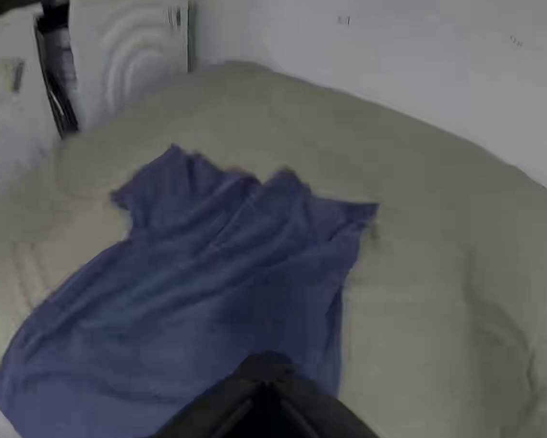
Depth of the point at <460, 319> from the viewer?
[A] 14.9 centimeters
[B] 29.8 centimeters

[B] 29.8 centimeters

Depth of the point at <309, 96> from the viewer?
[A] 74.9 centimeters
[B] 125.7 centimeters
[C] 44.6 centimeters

[A] 74.9 centimeters

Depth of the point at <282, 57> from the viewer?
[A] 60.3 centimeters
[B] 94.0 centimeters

[B] 94.0 centimeters

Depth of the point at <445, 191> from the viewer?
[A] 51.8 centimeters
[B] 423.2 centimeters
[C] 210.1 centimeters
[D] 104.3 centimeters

[A] 51.8 centimeters

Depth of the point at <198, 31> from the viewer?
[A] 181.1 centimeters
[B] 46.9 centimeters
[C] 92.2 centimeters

[C] 92.2 centimeters

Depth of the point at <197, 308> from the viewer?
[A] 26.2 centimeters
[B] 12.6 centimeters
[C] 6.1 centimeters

[A] 26.2 centimeters

